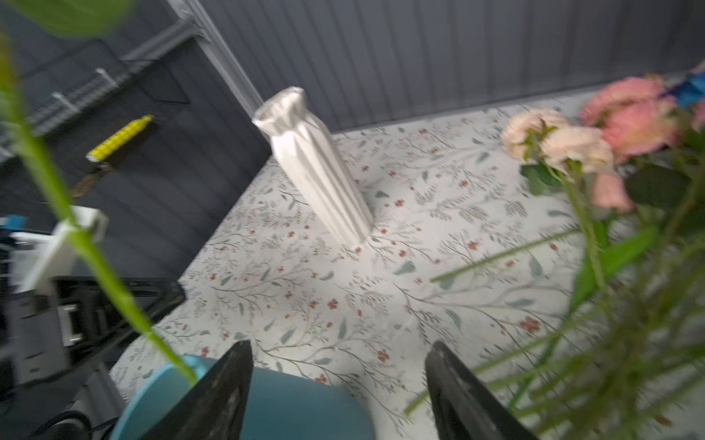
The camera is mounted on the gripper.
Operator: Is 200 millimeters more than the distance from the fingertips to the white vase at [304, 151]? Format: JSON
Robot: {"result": false}
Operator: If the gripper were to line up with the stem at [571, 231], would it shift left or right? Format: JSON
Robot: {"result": "right"}
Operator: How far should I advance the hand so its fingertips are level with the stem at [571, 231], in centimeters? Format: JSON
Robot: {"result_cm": 18.9}
